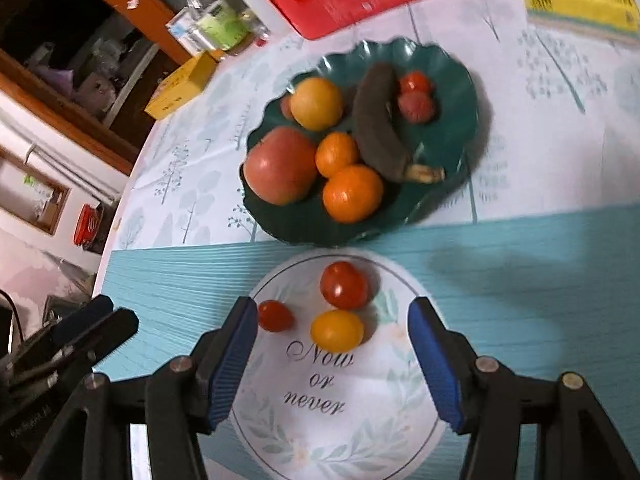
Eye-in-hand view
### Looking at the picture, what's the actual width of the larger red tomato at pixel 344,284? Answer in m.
approx. 0.038 m

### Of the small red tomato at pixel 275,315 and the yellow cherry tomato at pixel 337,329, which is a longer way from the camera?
the small red tomato

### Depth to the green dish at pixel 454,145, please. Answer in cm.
approx. 21.6 cm

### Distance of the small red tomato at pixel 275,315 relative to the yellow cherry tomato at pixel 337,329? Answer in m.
approx. 0.058 m

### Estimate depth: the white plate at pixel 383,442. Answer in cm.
approx. 17.1 cm

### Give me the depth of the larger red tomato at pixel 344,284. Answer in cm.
approx. 20.9 cm

